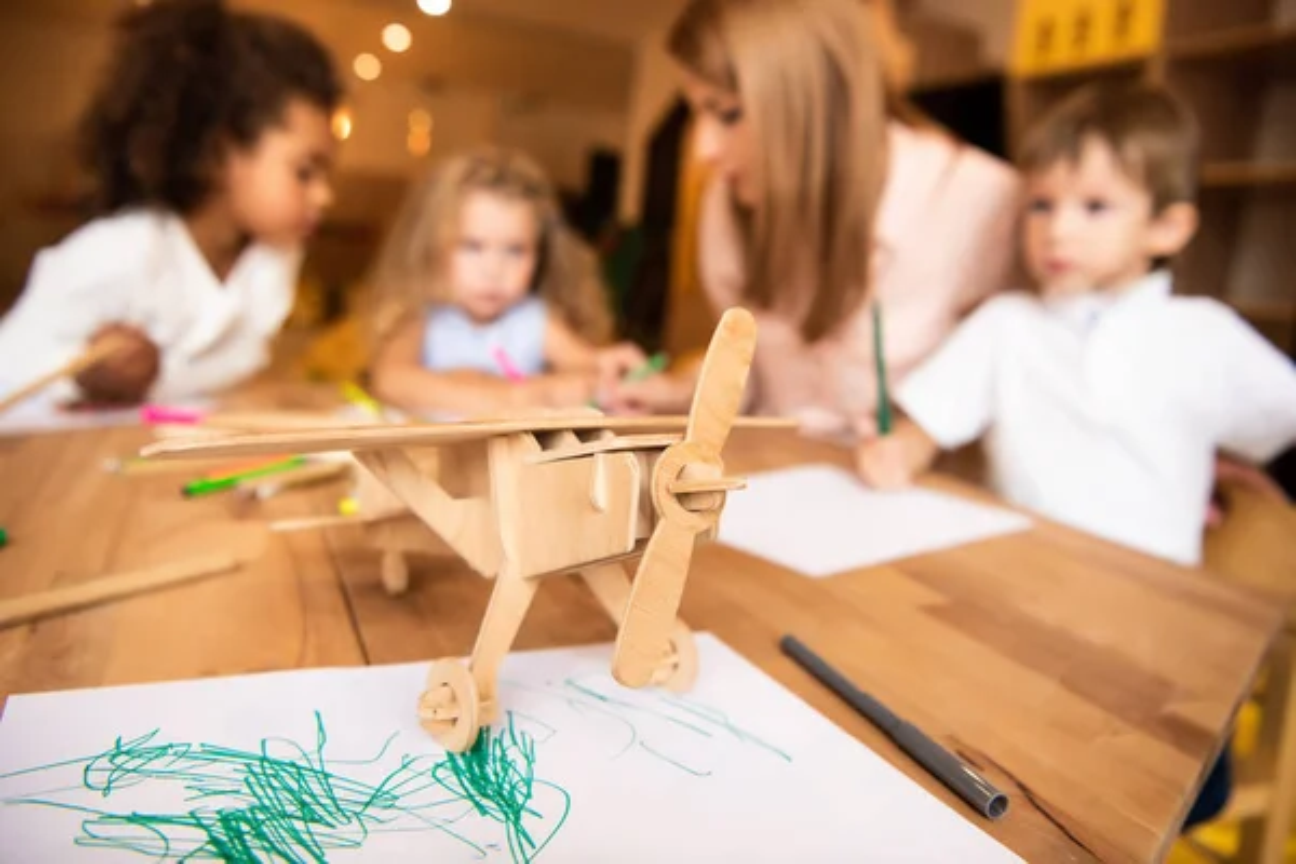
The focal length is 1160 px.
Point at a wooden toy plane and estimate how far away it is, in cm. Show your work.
Position in the image: (558, 517)
Opposite edges: (143, 452), (739, 484)
Span in the image = √((739 − 143)² + (484 − 452)²) = 597 px
True span ≈ 21.8 cm
Distance = focal length × true span ÷ span in the image = 1160 × 21.8 ÷ 597 = 42.4 cm
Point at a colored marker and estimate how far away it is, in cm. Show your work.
Position in the image: (903, 735)
Opposite edges: (780, 640), (1003, 813)
Span in the image = √((1003 − 780)² + (813 − 640)²) = 282 px
True span ≈ 10.8 cm
Distance = focal length × true span ÷ span in the image = 1160 × 10.8 ÷ 282 = 44.4 cm
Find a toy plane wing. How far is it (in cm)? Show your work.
Position in the image: (426, 437)
Opposite edges: (141, 450), (789, 424)
Span in the image = √((789 − 141)² + (450 − 424)²) = 649 px
True span ≈ 21.5 cm
Distance = focal length × true span ÷ span in the image = 1160 × 21.5 ÷ 649 = 38.4 cm
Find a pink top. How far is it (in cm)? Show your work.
Position in the image: (908, 279)
Opposite edges: (750, 394), (1011, 169)
Span in the image = √((1011 − 750)² + (394 − 169)²) = 345 px
True span ≈ 33.9 cm
Distance = focal length × true span ÷ span in the image = 1160 × 33.9 ÷ 345 = 114.0 cm
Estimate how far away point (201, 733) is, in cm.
42.7
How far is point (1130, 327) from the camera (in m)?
0.946
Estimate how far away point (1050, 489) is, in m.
0.990
